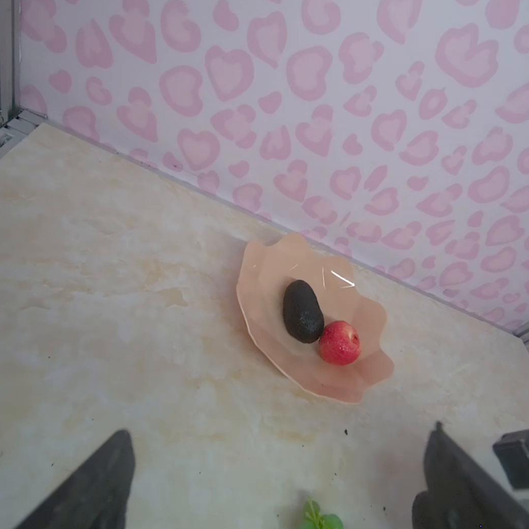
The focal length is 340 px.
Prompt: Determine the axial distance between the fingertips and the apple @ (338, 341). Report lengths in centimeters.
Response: 30.0

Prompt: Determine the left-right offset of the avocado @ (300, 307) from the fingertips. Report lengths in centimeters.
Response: right by 3.8

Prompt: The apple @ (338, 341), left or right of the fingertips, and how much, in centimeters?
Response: right by 8.6

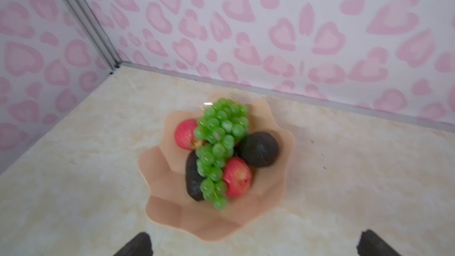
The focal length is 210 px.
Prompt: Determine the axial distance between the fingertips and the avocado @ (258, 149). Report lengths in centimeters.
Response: 20.9

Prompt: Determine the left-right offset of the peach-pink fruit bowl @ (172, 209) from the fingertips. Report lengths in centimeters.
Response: left by 11.8

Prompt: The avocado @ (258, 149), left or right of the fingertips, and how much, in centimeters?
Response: right by 1.1

